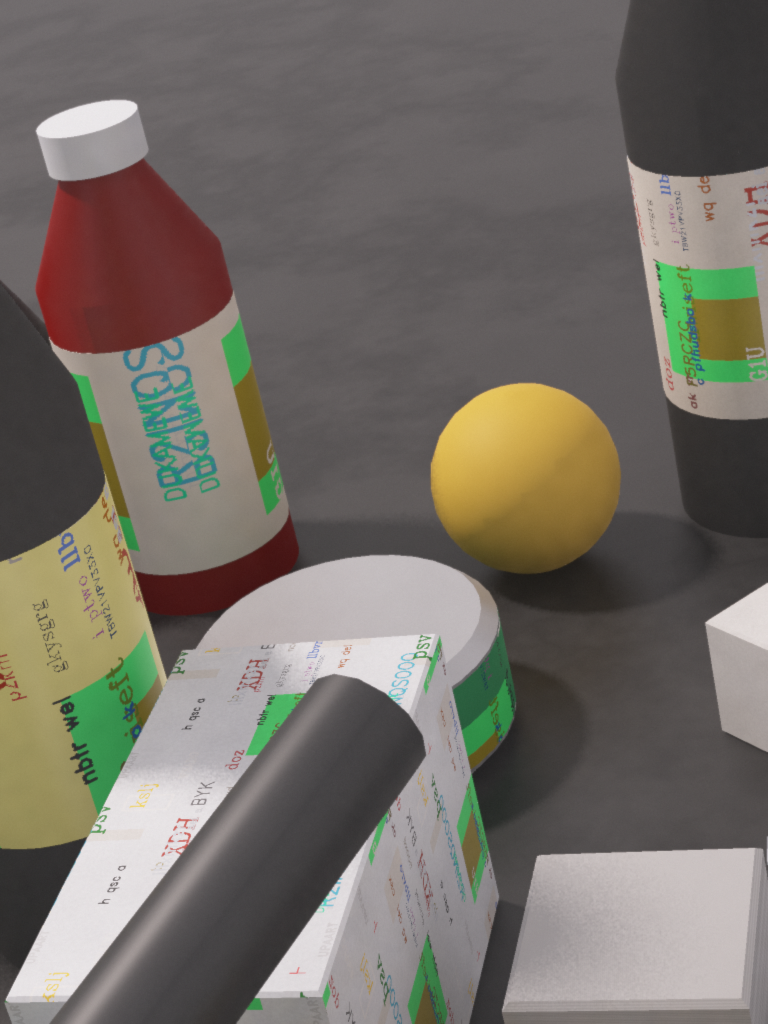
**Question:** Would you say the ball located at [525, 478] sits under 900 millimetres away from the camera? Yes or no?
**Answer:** yes

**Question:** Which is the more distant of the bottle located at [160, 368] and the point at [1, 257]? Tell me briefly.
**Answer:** I'd go with the point at [1, 257].

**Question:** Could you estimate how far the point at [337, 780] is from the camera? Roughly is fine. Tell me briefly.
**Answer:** It's roughly 327 millimetres from the lens.

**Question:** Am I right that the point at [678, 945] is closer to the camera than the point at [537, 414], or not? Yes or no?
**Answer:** yes

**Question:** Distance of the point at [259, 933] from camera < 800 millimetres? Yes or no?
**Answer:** yes

